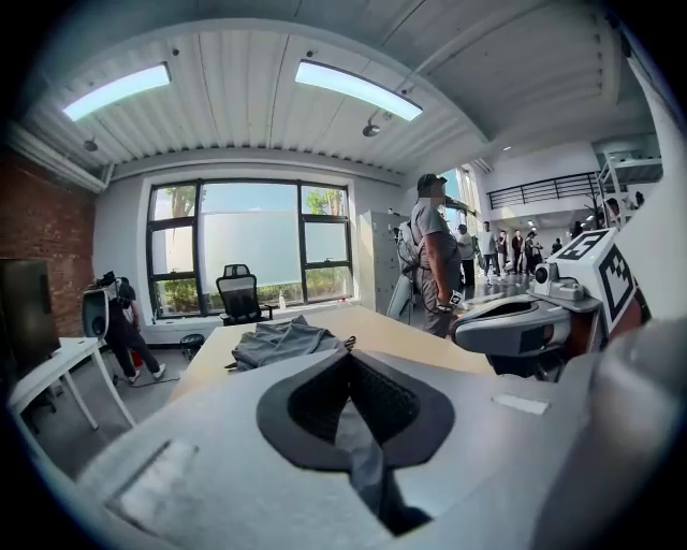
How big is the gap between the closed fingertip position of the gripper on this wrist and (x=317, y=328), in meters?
0.662

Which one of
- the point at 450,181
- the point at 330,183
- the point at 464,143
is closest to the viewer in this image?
the point at 464,143

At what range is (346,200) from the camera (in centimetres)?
286.3

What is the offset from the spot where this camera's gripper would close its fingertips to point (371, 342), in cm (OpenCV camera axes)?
(10.3, 24.8, 52.6)

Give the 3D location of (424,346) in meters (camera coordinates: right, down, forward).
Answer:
(0.306, 0.296, 0.555)

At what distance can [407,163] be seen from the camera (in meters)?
2.528

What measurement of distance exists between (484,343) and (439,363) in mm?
451

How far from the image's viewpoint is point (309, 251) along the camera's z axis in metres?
2.641

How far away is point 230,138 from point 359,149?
183.7 cm

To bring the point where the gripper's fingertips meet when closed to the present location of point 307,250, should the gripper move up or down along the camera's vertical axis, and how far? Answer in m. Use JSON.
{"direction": "up", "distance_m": 0.373}

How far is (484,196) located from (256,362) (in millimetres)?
8268

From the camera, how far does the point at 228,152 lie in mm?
1635

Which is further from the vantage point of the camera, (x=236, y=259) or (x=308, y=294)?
(x=308, y=294)

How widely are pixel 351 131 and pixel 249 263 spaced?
2.366 meters

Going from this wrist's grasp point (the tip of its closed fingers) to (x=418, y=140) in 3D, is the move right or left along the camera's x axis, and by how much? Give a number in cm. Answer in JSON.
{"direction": "right", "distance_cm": 103.8}

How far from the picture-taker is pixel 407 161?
2449 mm

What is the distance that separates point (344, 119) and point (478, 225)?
21.427 ft

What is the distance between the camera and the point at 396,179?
2.927 meters

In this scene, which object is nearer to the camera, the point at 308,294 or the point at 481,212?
the point at 308,294

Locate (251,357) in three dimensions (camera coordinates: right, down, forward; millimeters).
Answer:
(-329, 307, 483)

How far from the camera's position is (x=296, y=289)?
2.588 meters

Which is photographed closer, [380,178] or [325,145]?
[325,145]

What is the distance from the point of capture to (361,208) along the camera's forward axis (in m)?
2.698

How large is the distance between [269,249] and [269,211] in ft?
2.044

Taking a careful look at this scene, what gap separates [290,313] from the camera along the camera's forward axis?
2.252 metres

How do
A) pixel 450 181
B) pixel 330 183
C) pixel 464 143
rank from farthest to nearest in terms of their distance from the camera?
1. pixel 450 181
2. pixel 330 183
3. pixel 464 143

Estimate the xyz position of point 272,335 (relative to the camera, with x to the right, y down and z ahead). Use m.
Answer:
(-0.344, 0.309, 0.692)
